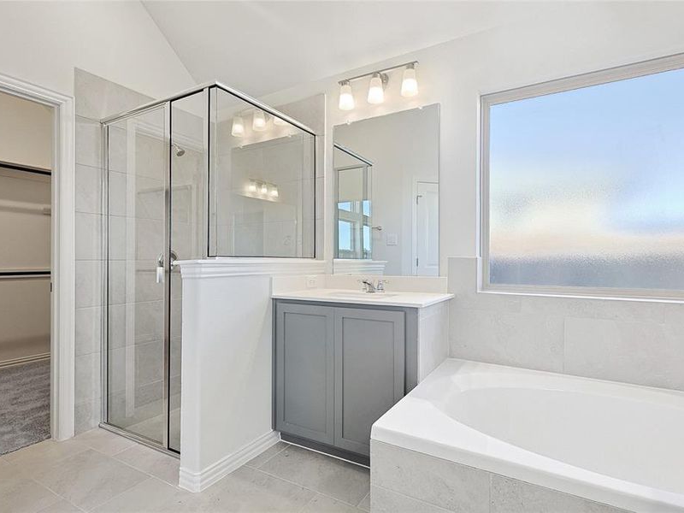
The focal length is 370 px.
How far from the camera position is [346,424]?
6.32 feet

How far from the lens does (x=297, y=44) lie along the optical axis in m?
2.60

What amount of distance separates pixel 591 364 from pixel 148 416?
98.0 inches

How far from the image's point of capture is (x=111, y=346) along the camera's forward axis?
7.93ft

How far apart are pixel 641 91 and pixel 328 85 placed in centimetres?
185

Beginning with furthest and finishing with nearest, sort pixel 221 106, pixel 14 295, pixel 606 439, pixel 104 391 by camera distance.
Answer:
pixel 14 295, pixel 104 391, pixel 221 106, pixel 606 439

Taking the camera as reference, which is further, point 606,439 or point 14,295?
point 14,295

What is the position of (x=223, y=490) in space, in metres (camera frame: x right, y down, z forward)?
(-0.55, 1.09, 1.74)

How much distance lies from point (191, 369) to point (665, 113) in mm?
2585

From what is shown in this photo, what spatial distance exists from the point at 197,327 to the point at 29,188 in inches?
133

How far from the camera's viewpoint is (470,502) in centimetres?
112

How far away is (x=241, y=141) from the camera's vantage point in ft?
7.32

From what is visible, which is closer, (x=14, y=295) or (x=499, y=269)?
(x=499, y=269)

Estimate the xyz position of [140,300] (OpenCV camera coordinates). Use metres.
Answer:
(-1.26, 0.28, 2.35)

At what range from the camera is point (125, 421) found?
2340 mm

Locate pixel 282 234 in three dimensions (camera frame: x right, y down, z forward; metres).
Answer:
(-0.39, -0.14, 2.48)

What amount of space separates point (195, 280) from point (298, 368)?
30.4 inches

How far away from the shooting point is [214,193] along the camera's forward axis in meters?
2.05

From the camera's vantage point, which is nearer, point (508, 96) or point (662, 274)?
point (662, 274)

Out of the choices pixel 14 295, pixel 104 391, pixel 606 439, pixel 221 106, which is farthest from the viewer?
pixel 14 295

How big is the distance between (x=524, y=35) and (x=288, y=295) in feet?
6.38

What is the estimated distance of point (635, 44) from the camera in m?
1.77

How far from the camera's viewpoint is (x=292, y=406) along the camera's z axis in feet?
6.96
